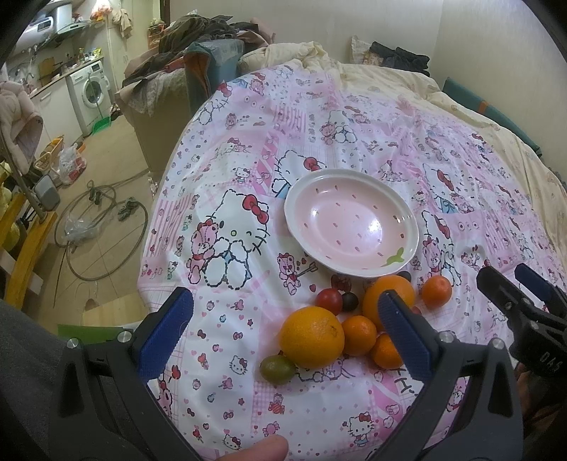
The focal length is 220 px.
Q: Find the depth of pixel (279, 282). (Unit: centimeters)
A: about 23.3 cm
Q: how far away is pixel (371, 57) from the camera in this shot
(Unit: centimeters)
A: about 108.7 cm
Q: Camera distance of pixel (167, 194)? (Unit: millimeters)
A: about 335 mm
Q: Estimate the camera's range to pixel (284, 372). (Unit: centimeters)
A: about 16.1 cm
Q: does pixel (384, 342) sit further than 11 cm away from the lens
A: yes
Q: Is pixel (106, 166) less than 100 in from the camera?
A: yes
